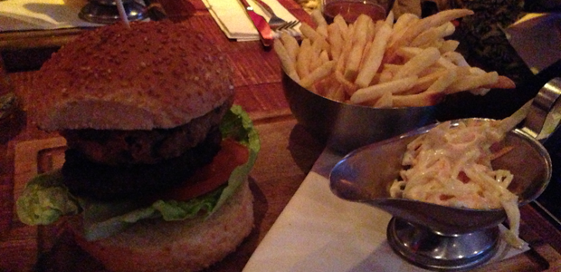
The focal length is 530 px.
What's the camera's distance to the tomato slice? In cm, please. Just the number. 32.4
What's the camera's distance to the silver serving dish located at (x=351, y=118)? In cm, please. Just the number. 34.5
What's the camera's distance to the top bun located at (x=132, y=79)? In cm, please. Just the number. 27.5
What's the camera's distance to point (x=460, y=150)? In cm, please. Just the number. 29.8
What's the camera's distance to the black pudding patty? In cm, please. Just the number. 29.2
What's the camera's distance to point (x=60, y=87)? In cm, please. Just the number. 27.6
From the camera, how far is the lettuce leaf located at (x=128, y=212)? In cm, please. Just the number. 29.4
